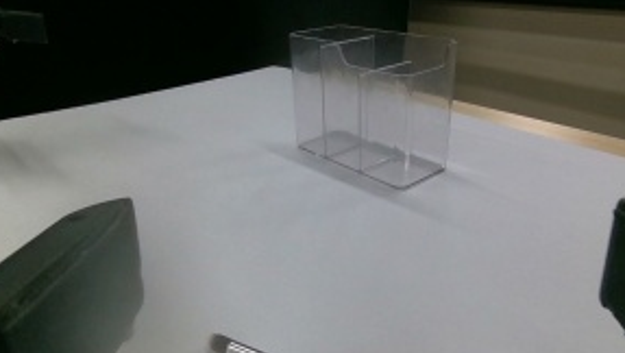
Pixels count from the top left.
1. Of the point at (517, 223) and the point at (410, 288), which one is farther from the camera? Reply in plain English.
In terms of distance to the camera, between the point at (410, 288) and the point at (517, 223) the larger belongs to the point at (517, 223).
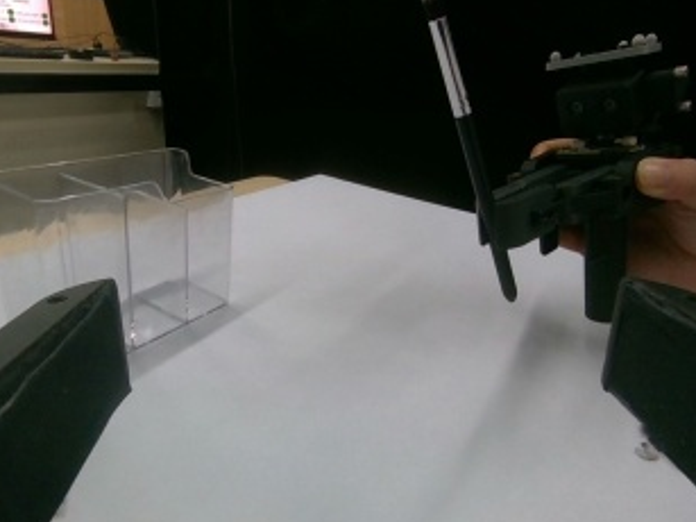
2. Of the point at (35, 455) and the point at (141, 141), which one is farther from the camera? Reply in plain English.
In terms of distance to the camera, between the point at (141, 141) and the point at (35, 455) the larger belongs to the point at (141, 141).
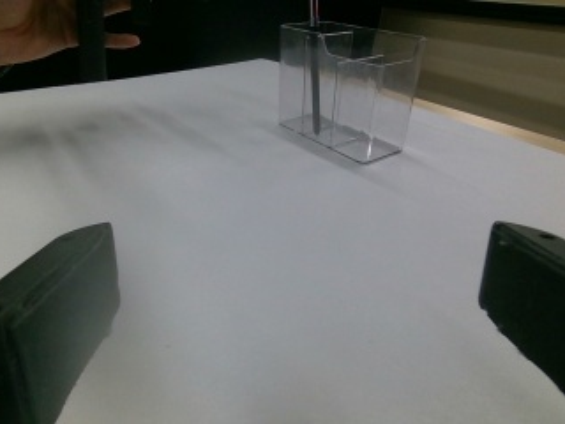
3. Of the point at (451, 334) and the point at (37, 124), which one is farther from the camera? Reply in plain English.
In terms of distance to the camera, between the point at (37, 124) and the point at (451, 334) the larger belongs to the point at (37, 124).
